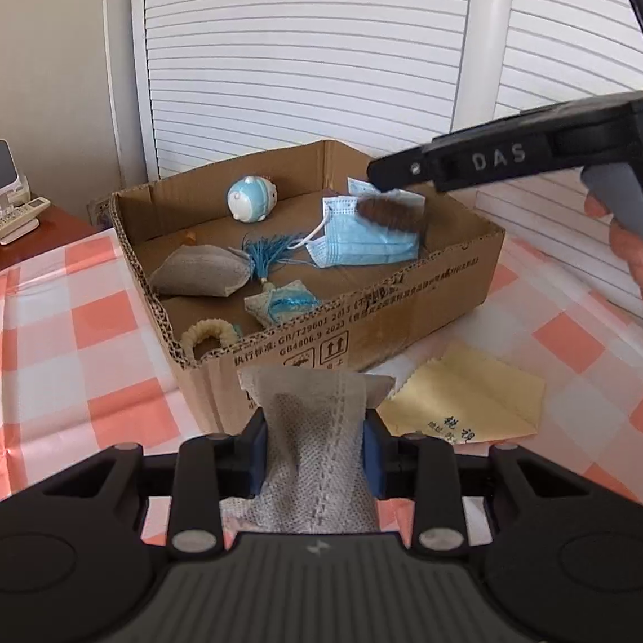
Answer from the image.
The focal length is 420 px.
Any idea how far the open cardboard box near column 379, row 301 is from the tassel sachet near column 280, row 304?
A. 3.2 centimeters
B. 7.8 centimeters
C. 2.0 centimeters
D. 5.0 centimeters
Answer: B
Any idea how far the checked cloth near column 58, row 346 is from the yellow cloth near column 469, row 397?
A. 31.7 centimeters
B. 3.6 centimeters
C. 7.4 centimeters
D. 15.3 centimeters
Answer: A
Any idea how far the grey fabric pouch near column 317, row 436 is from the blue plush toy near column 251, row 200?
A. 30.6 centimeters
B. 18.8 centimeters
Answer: A
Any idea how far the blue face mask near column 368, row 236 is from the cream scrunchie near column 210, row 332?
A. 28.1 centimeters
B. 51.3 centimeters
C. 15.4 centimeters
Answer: C
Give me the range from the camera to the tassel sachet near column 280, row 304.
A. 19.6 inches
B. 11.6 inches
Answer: B
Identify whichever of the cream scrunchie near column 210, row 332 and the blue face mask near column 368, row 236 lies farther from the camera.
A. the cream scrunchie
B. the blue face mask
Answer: B
